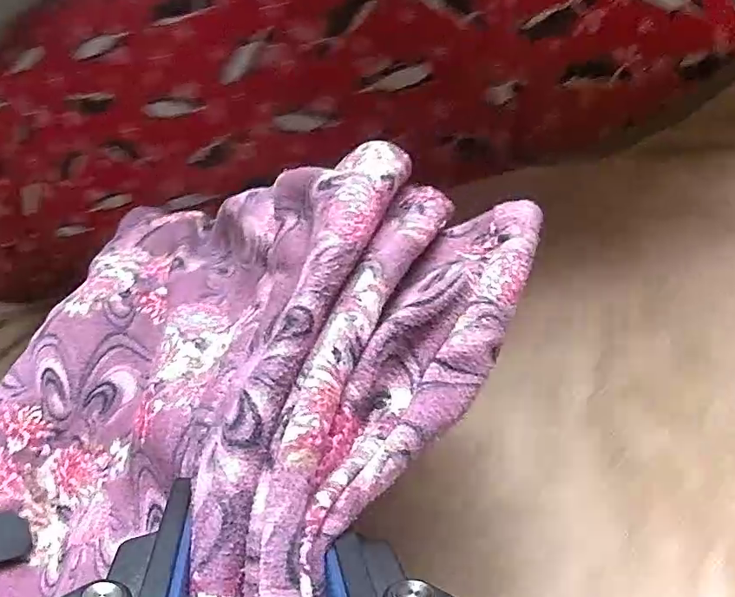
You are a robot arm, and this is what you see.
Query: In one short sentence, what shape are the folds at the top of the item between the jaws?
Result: They are long, narrow folds with rounded ends.
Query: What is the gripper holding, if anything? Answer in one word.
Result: Fabric
Query: What's the depth to pixel [330, 403] in cm? Answer in JSON.
Result: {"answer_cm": 9.9}
Query: Order pixel [541, 308] and the garment at [283, 350] by distance to the camera: which is closest? Answer in JSON.
Result: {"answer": "garment at [283, 350]"}
Query: What's the camera depth reading for pixel [90, 141] in cm? Answer in JSON.
Result: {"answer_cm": 41.6}
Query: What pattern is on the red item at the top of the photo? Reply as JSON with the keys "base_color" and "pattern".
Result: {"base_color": "red", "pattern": "scattered pale and dark leaf-like shapes"}
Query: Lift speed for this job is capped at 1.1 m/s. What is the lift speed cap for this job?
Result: 1.1 m/s
